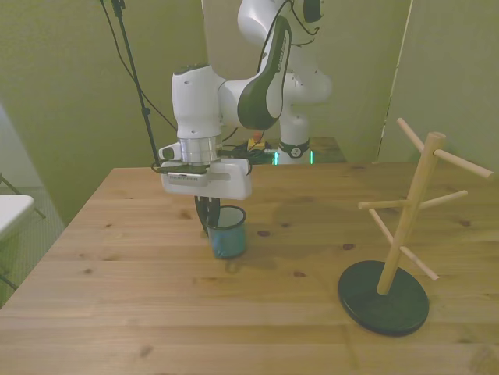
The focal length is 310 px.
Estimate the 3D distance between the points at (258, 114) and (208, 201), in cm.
20.8
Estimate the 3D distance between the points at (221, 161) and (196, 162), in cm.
4.8
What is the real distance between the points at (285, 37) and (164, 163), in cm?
36.0
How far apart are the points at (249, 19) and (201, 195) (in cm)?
38.8
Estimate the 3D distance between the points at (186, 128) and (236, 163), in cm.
11.3
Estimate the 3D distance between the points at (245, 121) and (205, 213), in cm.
21.5
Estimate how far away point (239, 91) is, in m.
0.585
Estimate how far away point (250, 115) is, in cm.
57.6
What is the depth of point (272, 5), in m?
0.653
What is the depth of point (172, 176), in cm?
65.8
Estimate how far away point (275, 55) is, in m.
0.604
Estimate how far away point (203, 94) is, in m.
0.556
